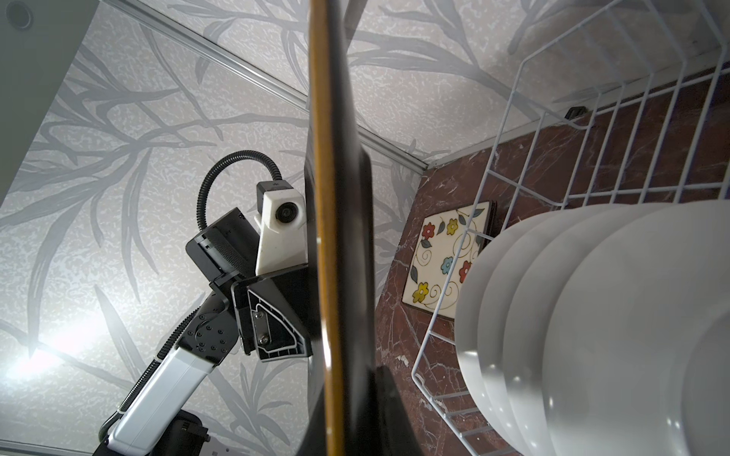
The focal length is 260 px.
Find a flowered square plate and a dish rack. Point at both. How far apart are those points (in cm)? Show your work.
Flowered square plate: pixel (445, 227), depth ≈ 57.0 cm
Dish rack: pixel (614, 92), depth ≈ 35.5 cm
Offset in the image plane ≈ 23.6 cm
Depth offset = 57.0 − 35.5 = 21.5 cm
Total distance = √(offset in the image plane² + depth offset²) = √(23.6² + 21.5²) = 31.9 cm
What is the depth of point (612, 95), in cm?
35.6
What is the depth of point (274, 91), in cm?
73.0
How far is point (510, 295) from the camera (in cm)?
18.2
